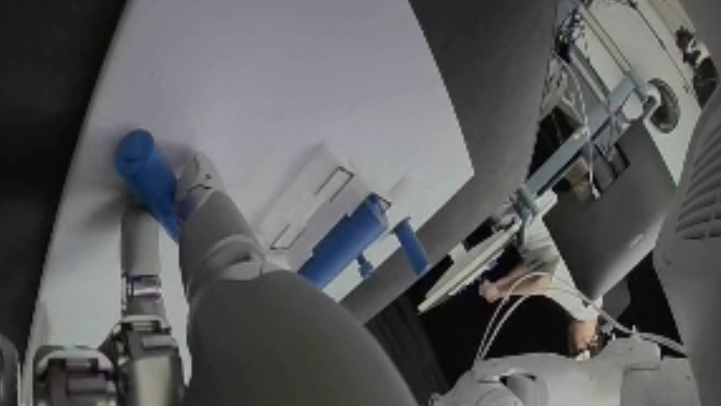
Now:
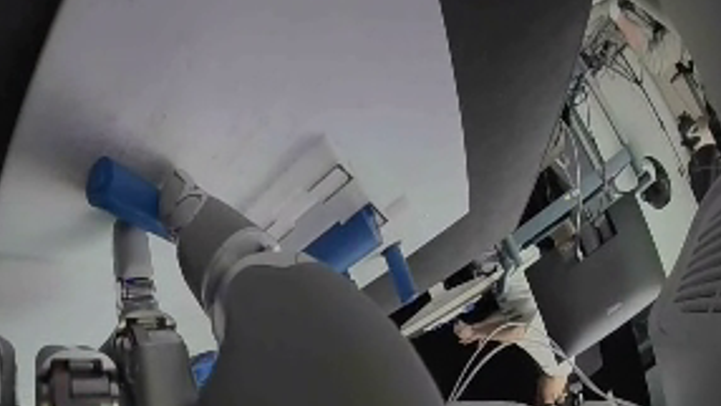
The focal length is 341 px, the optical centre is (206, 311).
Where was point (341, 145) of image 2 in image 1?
[341, 147]
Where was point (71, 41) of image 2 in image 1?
[110, 114]
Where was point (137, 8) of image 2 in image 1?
[160, 79]
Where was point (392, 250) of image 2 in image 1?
[401, 227]
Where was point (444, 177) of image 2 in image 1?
[442, 151]
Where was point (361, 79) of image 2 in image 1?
[350, 89]
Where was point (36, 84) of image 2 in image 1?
[84, 151]
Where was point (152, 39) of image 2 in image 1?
[174, 99]
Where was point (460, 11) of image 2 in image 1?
[431, 7]
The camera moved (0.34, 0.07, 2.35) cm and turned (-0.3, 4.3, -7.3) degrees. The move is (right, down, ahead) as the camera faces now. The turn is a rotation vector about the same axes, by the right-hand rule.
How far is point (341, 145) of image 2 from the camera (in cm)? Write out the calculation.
Match in image 1: (341, 147)
Lens distortion: too large to triangulate
Estimated depth ≈ 14.8 cm
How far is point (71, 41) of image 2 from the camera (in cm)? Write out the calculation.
Match in image 1: (110, 114)
Lens distortion: too large to triangulate
Estimated depth ≈ 7.3 cm
